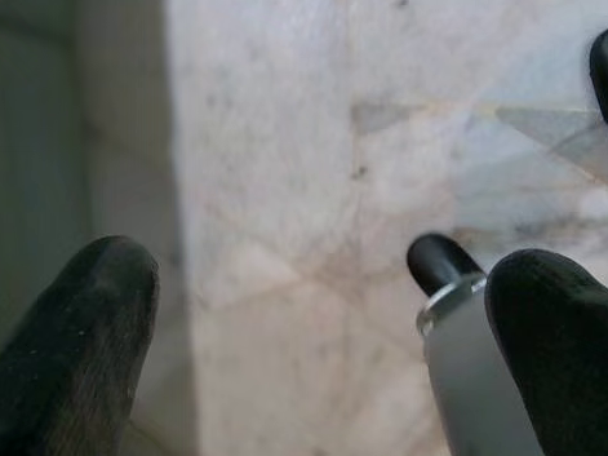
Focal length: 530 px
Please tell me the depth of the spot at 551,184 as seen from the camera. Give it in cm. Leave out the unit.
62.3
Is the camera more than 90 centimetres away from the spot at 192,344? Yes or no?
No.
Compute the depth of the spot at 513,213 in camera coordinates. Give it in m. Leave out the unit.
0.633
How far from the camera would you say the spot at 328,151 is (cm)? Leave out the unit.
65.2
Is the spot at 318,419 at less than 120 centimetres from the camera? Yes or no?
Yes.
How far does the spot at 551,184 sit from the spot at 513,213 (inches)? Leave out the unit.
2.2
